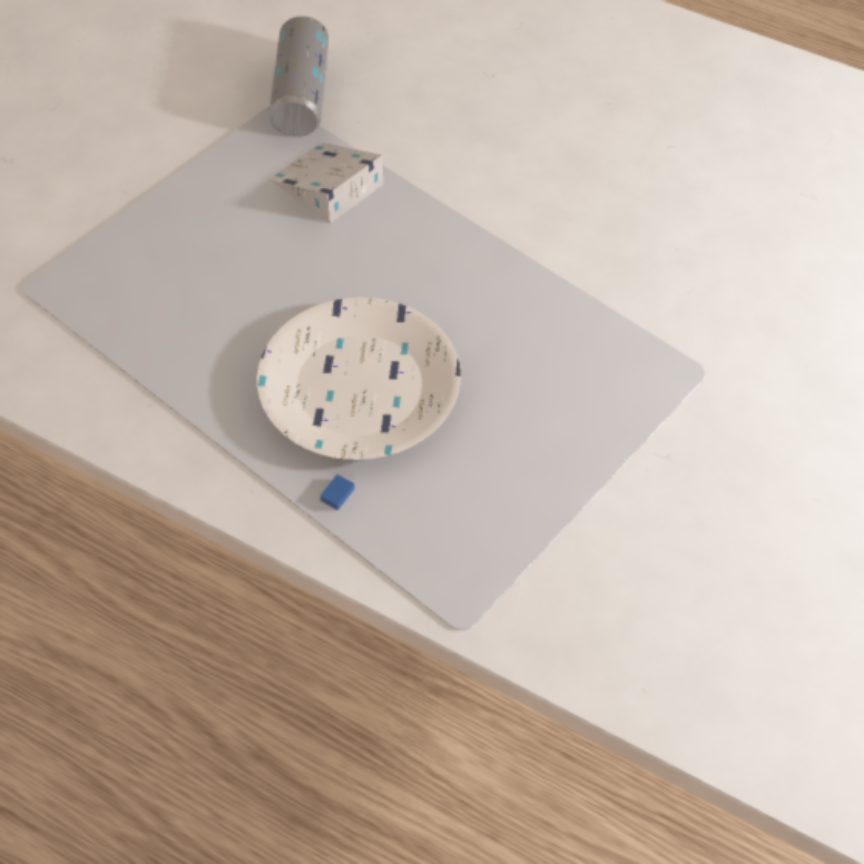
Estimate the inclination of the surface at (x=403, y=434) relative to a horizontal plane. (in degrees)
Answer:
Roughly 24°
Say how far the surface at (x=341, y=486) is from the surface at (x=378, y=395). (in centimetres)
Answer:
Roughly 10.3 cm
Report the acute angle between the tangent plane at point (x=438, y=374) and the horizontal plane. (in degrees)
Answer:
Roughly 24°
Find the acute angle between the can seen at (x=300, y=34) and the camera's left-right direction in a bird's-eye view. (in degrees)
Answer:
Roughly 89°
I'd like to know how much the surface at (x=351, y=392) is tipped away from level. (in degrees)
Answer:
Roughly 0°
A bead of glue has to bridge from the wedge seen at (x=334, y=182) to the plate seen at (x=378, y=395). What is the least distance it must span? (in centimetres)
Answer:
Roughly 11.3 cm
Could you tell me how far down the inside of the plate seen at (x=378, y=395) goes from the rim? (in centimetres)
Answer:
Roughly 1.3 cm
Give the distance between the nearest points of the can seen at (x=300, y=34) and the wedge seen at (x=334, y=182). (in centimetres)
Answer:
Roughly 1.4 cm
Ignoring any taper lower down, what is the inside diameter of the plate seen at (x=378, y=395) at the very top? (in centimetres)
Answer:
Roughly 17.1 cm
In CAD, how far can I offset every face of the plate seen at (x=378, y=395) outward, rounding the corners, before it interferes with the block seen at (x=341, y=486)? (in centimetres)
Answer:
Roughly 1.3 cm
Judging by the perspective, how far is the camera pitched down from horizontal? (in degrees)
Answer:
Roughly 55°
